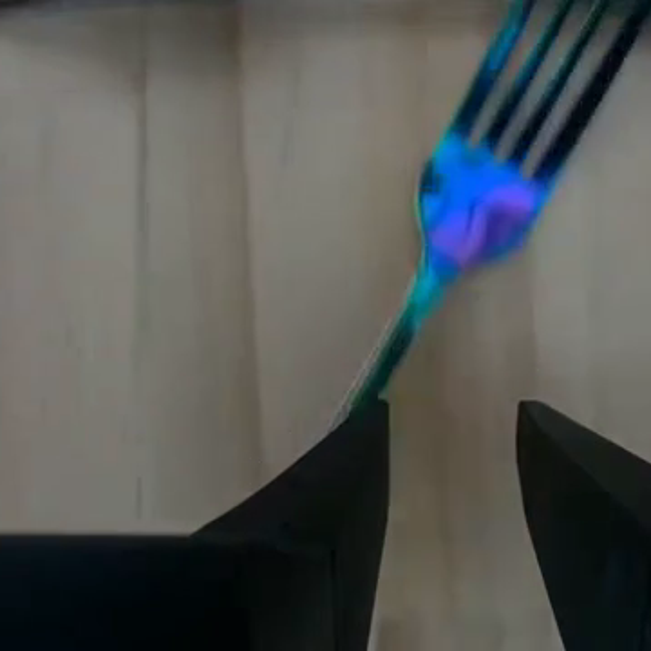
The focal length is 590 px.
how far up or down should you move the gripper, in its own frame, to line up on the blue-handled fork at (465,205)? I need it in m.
Go 0.04 m up.
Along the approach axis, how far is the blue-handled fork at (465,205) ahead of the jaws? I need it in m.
The blue-handled fork at (465,205) is 0.02 m ahead.
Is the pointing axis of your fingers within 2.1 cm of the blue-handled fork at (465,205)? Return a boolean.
False
